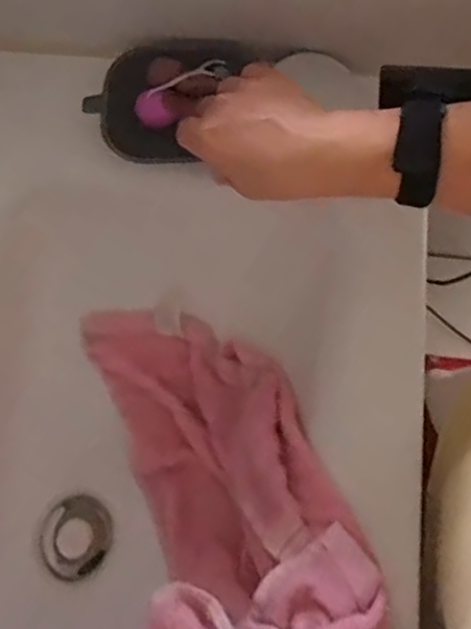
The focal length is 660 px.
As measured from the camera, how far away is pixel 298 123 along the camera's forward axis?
401mm

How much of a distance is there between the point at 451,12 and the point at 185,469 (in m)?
0.415

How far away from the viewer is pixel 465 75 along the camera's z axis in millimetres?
399

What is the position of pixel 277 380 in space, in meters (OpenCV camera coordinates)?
(0.033, 0.046, 0.536)

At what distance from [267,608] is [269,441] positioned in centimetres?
10.6

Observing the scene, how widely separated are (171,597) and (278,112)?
0.956 ft

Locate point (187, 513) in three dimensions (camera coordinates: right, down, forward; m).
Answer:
(-0.036, 0.150, 0.581)

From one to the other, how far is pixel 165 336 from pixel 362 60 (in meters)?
0.291

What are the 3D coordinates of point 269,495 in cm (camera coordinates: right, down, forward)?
(2.5, 11.7, 49.0)

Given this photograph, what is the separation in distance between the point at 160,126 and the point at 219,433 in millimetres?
249

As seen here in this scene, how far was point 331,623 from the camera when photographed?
43.2 cm

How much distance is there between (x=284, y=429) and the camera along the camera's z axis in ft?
1.683

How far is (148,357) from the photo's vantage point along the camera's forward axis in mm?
594

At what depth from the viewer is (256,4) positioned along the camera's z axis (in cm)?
46.6

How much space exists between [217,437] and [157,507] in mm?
77

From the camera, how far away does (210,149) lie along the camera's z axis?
431 mm

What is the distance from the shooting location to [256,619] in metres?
0.437

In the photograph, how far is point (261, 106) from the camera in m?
0.412
